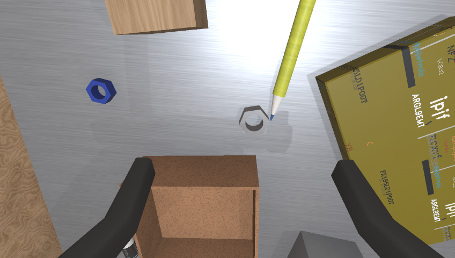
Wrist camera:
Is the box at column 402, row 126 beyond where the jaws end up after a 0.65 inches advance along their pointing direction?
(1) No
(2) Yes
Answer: 2
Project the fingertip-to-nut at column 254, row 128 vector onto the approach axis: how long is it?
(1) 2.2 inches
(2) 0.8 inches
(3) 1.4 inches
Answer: 1
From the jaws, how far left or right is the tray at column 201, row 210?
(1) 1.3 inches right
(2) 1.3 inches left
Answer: 2
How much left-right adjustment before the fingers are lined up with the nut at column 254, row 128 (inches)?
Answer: 0.5 inches right
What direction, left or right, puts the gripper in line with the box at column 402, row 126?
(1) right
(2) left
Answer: 1
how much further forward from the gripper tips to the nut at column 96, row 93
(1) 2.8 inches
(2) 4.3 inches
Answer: 1
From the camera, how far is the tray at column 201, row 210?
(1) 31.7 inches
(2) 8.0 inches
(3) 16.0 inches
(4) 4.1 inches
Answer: 2
